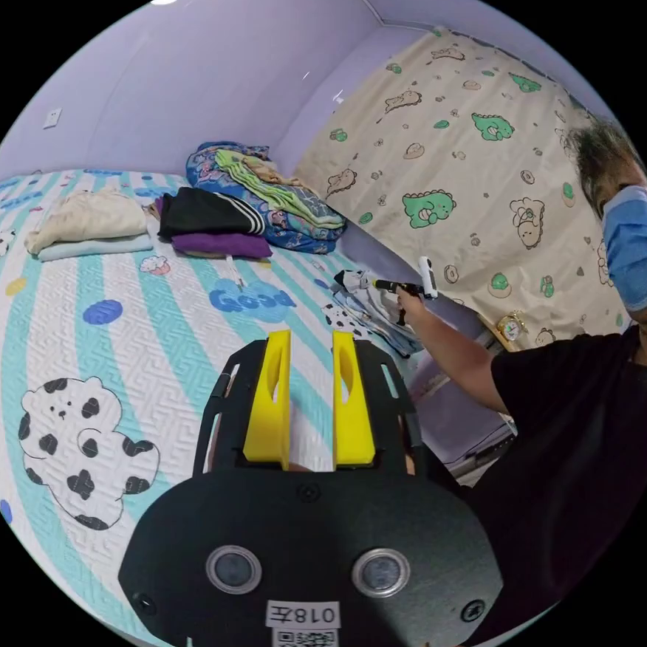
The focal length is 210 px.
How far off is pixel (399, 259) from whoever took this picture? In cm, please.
122.6 cm
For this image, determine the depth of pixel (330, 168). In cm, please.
129.1 cm
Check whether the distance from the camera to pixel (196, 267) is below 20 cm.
No
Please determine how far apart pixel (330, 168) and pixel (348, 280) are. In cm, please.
100.1 cm
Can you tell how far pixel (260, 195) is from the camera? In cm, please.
95.1 cm
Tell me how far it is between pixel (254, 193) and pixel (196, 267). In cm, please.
68.9 cm
